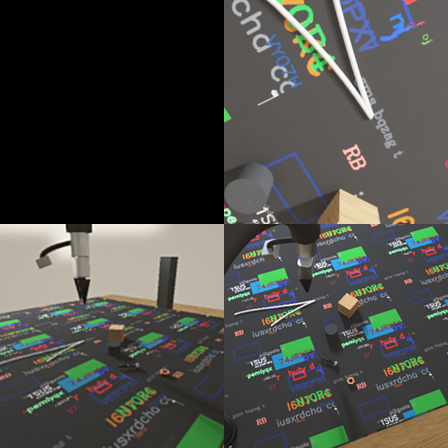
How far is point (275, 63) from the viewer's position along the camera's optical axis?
0.803ft

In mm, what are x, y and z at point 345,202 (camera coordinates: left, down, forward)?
(-10, 90, 272)

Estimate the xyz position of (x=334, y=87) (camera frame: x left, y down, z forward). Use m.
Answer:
(0.001, -0.023, 0.251)

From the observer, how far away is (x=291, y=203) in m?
0.295

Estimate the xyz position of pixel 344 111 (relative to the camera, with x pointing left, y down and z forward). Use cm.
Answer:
(-0.8, -0.1, 25.9)

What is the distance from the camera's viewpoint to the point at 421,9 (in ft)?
0.744

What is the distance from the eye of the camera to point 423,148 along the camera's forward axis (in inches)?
10.63

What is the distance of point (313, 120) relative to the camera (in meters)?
0.263

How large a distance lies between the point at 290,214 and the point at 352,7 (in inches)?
8.69

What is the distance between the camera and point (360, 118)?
261mm

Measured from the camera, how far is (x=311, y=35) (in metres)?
0.236

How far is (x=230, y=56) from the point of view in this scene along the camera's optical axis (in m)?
0.244

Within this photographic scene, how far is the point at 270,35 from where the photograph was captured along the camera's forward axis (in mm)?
237
